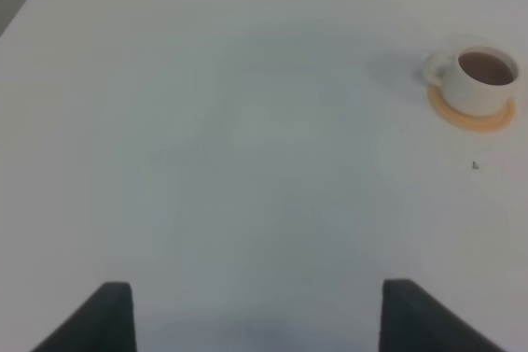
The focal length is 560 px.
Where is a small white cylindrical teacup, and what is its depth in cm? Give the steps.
Pixel: (477, 78)
Edges: (459, 110), (482, 46)
Size in the image = √((482 - 459)² + (110 - 46)²) = 68 px
Physical size ≈ 5.7 cm
Depth = focal length × physical size / size in the image = 560 × 5.7 / 68 = 46.9 cm
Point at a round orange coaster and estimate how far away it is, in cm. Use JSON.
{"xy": [495, 122], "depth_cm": 48.0}
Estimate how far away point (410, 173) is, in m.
0.447
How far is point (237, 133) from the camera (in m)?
0.465
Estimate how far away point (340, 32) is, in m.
0.547
